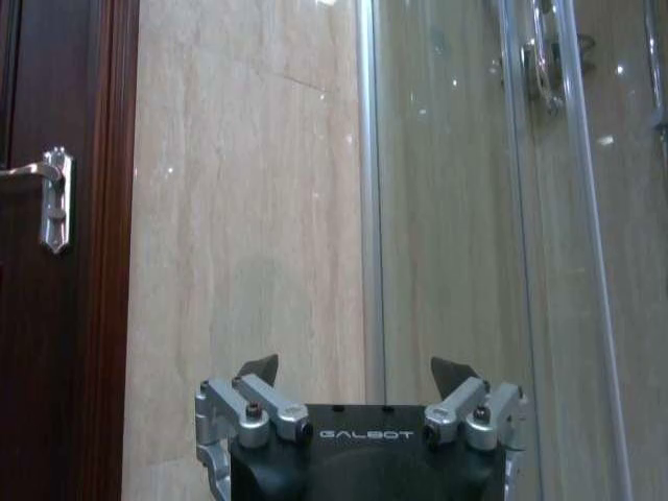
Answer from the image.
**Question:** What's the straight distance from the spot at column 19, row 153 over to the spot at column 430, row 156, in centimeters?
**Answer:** 79 cm

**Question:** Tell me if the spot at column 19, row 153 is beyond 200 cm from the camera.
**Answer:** no

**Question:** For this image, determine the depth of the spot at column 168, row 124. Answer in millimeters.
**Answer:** 669 mm

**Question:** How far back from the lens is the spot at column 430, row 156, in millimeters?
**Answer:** 742 mm

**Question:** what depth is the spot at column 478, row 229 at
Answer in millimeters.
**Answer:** 625 mm

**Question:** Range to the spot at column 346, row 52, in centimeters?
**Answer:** 91 cm

